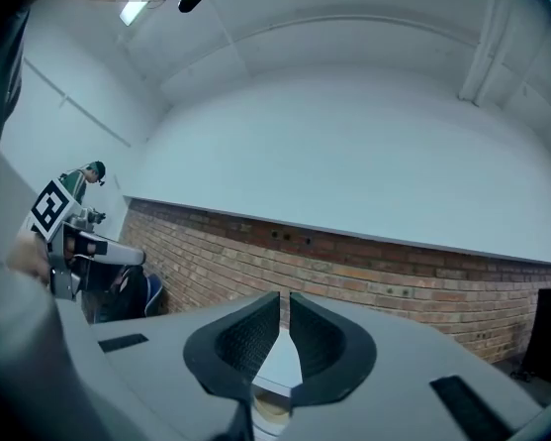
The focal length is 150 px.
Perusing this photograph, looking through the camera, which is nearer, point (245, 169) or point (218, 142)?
point (245, 169)

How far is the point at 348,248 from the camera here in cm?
70.7

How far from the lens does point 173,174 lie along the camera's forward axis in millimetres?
1173

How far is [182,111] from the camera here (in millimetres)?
1710

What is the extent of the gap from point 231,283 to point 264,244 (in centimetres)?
31.4

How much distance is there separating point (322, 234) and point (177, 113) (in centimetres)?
261.5

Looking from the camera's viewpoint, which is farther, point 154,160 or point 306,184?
point 154,160

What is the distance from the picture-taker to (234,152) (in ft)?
3.233

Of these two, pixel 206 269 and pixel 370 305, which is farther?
pixel 206 269

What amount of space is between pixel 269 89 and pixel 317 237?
55.42 inches

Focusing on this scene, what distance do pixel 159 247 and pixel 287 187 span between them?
125.4cm

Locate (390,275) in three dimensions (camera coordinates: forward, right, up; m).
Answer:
(0.596, 0.560, -0.279)

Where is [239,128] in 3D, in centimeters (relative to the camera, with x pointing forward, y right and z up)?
(106.4, -29.1, 72.5)

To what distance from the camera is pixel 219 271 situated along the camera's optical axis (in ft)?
2.984

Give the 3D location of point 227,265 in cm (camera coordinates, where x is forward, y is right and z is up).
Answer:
(90.5, -30.5, -27.8)

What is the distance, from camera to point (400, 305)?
53.5 centimetres

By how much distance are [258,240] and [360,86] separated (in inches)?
56.05

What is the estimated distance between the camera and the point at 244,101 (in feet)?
3.923

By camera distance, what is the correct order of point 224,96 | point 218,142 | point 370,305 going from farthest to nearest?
point 224,96, point 218,142, point 370,305

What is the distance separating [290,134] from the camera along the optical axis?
88.2 cm

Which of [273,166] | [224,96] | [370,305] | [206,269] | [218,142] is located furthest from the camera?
[224,96]

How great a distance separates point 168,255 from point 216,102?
1665 millimetres

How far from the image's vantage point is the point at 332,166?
72.3 cm
